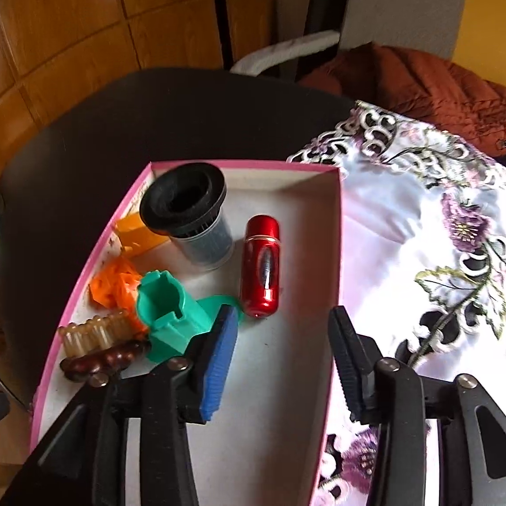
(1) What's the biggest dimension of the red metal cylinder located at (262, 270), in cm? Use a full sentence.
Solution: At full length, the red metal cylinder located at (262, 270) measures close to 7.2cm.
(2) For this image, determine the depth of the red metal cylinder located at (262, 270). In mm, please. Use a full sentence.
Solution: The red metal cylinder located at (262, 270) has a depth from the camera of 170mm.
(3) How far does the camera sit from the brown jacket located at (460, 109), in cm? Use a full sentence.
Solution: From the lens, the brown jacket located at (460, 109) is about 42.3cm away.
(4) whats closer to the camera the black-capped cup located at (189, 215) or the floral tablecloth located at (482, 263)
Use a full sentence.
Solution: Out of the black-capped cup located at (189, 215) and the floral tablecloth located at (482, 263), closest to the camera is the black-capped cup.
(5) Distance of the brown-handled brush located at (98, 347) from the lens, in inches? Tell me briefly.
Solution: The depth of the brown-handled brush located at (98, 347) is 4.5in.
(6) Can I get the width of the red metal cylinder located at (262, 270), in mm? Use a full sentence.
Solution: The real-world width of the red metal cylinder located at (262, 270) is close to 25mm.
